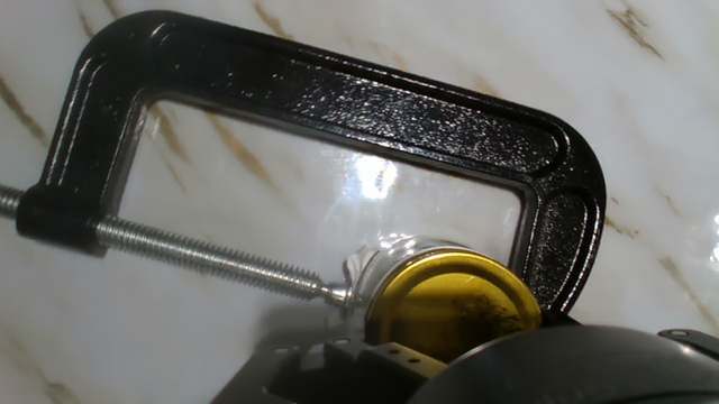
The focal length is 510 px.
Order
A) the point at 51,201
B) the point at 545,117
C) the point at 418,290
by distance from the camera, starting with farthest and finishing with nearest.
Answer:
the point at 545,117 → the point at 51,201 → the point at 418,290

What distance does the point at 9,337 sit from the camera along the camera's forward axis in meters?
0.271

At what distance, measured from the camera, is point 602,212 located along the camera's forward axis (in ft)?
0.929

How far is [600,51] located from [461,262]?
18.3cm

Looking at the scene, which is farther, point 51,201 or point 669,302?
point 669,302

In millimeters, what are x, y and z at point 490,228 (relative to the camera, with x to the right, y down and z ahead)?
(71, 14, 293)

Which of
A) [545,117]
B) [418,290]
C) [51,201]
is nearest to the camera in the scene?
[418,290]

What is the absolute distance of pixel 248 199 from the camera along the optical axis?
28.6cm

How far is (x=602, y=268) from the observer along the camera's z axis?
295 millimetres

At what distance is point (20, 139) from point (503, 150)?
0.872 ft

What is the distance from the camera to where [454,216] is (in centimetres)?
29.2

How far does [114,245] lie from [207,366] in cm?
8.2

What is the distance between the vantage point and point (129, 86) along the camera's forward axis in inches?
10.66

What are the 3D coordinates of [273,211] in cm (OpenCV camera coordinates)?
(-5.2, 0.4, 28.6)

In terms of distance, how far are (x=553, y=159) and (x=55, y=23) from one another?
0.946 feet

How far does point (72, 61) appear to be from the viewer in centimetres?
28.4

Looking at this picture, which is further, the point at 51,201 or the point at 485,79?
the point at 485,79

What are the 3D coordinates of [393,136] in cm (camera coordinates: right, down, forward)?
(1.5, -3.8, 28.1)

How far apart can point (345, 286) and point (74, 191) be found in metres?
0.149

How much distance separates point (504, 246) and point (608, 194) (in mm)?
68

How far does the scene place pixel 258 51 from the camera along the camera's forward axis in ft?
0.913

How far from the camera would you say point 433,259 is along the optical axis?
20.2 centimetres

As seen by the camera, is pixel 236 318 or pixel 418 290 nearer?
pixel 418 290
